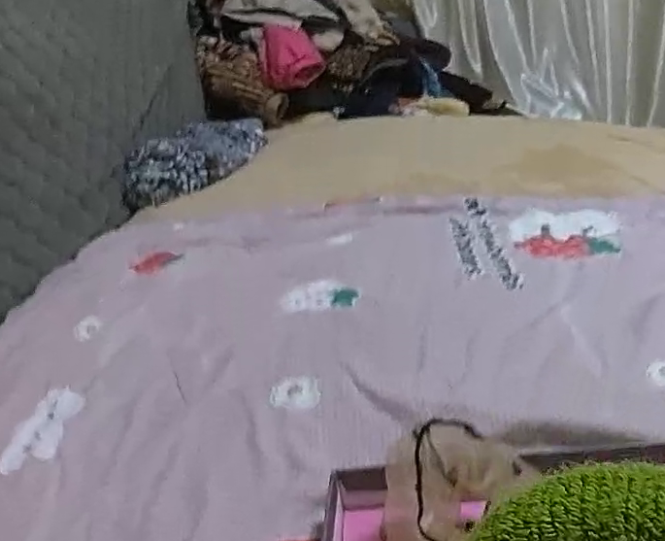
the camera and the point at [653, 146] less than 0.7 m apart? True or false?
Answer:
False.
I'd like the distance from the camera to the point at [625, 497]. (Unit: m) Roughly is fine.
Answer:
0.08 m.
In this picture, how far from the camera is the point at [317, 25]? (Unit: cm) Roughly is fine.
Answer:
170 cm.
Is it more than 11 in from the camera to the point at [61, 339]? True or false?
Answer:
True.
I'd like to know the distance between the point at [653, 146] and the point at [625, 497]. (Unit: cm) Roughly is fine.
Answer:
127 cm.
